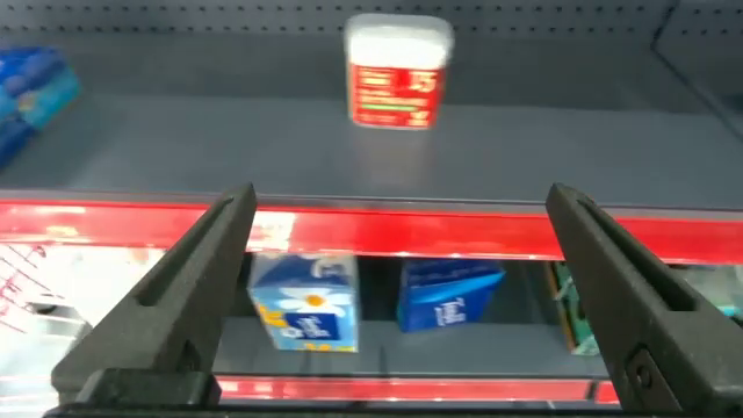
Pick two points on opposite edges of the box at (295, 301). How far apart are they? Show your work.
True size ≈ 14.0 cm
Edges: (253, 301), (356, 303)
Size in the image = √((356 − 253)² + (303 − 301)²) = 103 px
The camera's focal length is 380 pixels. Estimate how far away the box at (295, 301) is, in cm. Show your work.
Depth = focal length × true size ÷ size in the image = 380 × 14.0 ÷ 103 = 51.7 cm
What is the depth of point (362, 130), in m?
0.363
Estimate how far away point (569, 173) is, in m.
0.328
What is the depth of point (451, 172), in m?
0.326
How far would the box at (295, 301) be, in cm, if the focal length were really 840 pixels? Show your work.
Depth = focal length × true size ÷ size in the image = 840 × 14.0 ÷ 103 = 114.2 cm
